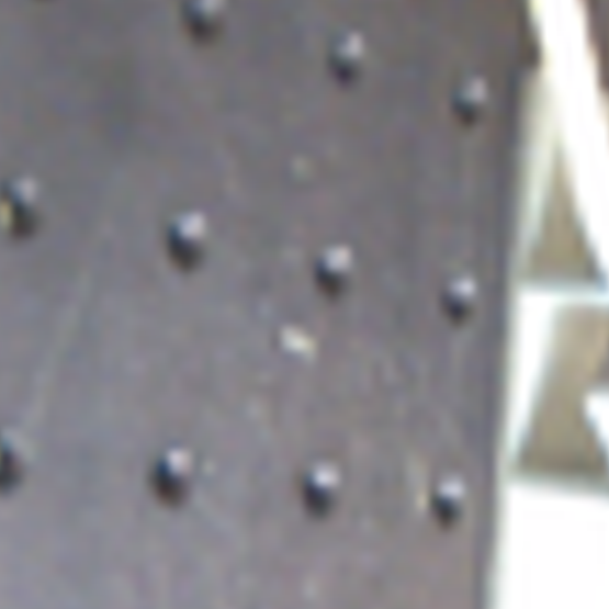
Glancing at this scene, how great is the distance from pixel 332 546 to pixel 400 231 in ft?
0.126

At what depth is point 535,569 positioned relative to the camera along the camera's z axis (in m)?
0.195

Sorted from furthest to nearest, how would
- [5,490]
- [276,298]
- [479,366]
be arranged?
[479,366] > [276,298] > [5,490]

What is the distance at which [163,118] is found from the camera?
16.5cm

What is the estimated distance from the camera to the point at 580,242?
0.637 ft

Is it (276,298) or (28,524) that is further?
(276,298)

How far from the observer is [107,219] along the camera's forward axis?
0.524ft

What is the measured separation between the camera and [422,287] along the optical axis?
0.618 feet

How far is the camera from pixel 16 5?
0.153m

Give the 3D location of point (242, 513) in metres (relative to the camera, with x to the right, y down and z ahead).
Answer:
(-0.009, 0.022, 0.169)

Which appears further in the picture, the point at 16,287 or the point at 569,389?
the point at 569,389

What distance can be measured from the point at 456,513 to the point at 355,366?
0.088 feet

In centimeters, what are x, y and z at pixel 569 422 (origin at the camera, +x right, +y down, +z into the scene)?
(4.3, 1.4, 19.2)

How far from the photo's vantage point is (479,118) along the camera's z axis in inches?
7.75

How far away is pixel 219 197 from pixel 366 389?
32 millimetres

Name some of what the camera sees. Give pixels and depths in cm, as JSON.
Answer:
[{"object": "fixture", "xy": [580, 468], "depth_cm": 18.4}]

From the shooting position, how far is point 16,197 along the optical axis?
154 mm
